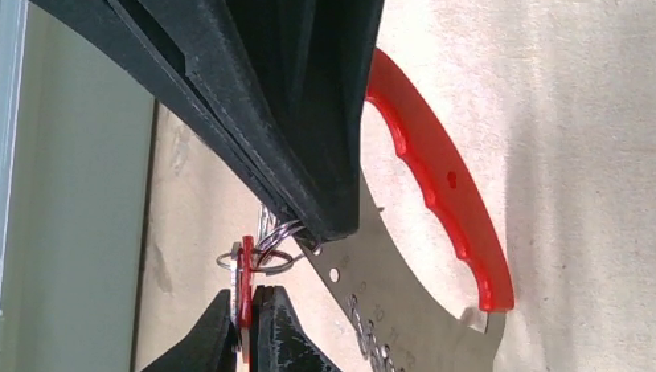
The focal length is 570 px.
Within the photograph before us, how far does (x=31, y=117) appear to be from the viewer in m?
0.269

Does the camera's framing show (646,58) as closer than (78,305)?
Yes

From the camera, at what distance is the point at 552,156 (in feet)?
0.757

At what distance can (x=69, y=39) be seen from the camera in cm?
28.8

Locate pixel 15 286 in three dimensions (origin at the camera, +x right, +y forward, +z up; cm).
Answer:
(-15.5, 26.8, -5.0)

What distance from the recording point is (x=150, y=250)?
1.183ft

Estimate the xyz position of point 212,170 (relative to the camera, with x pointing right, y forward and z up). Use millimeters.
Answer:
(-69, 335, 9)

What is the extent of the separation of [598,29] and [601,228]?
7.6 centimetres

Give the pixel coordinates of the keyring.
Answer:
(242, 293)

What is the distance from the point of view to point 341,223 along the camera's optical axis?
0.443 ft

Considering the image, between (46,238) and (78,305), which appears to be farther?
(78,305)

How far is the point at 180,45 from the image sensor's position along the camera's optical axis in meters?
0.104

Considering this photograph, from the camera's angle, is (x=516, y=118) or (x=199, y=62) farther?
(x=516, y=118)

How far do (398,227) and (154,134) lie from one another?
18.5 cm

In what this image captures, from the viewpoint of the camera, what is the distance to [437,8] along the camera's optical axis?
0.863 ft

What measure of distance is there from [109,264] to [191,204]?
0.061 m

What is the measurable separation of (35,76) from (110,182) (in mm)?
80

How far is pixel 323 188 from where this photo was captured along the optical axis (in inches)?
5.07
